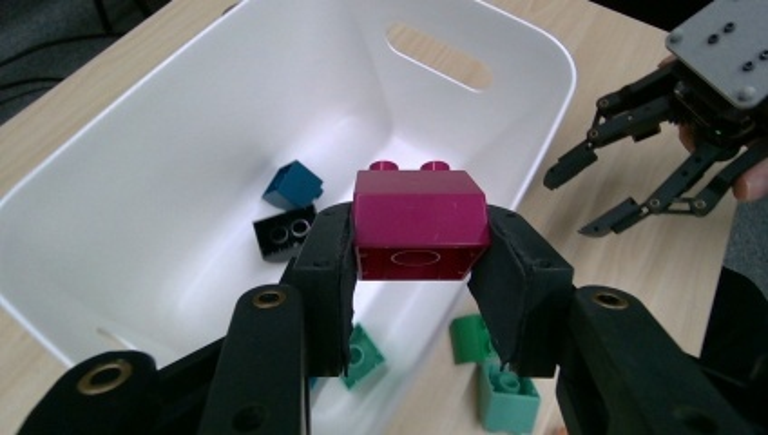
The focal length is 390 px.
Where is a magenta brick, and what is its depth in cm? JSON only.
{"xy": [417, 225], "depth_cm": 9.4}
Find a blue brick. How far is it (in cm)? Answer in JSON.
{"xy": [294, 187], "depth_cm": 30.3}
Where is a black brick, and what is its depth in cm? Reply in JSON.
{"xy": [283, 234], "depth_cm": 29.0}
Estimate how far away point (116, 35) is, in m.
1.29
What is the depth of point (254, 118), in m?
0.28
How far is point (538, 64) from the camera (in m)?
0.23
